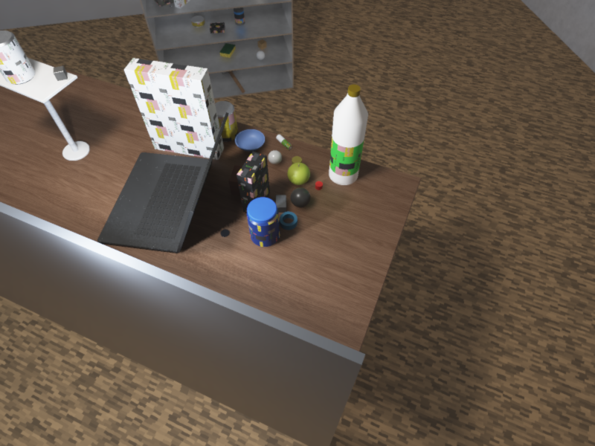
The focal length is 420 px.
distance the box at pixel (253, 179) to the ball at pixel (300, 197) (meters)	0.15
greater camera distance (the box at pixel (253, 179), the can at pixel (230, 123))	can
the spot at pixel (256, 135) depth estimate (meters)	1.36
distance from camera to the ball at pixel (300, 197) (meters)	1.16
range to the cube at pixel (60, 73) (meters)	1.09
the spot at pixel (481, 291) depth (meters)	2.09
